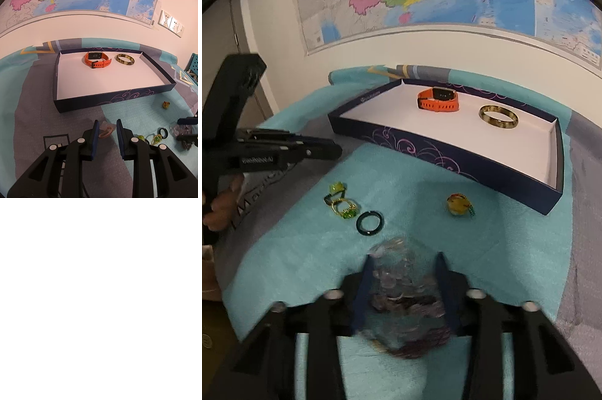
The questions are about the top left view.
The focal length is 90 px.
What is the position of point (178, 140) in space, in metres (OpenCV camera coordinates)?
(0.152, 0.082, 0.121)

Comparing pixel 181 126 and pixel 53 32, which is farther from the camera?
pixel 53 32

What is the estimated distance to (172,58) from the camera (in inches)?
16.85

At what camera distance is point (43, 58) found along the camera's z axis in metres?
0.248

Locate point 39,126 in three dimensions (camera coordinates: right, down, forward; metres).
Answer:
(-0.095, 0.043, 0.122)

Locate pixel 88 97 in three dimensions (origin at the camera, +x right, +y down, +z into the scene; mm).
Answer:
(-15, -2, 136)

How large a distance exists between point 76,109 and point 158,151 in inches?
5.11

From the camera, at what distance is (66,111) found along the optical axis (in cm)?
14.5

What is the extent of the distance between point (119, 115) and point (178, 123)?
14.1 centimetres

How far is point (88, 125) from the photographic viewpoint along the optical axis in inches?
5.42

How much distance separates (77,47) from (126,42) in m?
0.198

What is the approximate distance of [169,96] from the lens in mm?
202

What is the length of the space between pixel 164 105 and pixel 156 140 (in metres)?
0.089

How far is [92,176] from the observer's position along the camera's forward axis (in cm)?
8.9

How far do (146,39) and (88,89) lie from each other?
1.279 ft

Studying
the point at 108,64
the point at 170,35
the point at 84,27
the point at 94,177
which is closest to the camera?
the point at 94,177

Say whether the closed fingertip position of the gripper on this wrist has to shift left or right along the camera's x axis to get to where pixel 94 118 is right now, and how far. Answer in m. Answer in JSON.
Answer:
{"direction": "left", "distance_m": 0.018}

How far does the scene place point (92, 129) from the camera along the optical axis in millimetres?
101

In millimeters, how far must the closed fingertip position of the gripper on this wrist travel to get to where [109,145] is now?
34

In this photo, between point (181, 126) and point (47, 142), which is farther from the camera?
point (181, 126)

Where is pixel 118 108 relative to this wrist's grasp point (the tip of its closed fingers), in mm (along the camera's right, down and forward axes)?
(23, -17, 32)

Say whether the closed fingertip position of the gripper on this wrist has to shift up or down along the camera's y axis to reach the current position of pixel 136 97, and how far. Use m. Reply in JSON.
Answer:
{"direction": "up", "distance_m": 0.038}

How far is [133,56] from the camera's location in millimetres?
308

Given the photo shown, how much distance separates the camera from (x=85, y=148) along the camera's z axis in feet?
0.243

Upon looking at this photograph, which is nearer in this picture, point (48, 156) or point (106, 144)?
point (48, 156)

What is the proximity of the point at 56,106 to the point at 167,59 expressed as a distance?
24.45 inches

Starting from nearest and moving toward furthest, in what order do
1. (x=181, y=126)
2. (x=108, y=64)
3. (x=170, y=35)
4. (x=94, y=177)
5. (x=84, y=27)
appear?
(x=94, y=177) → (x=181, y=126) → (x=108, y=64) → (x=84, y=27) → (x=170, y=35)
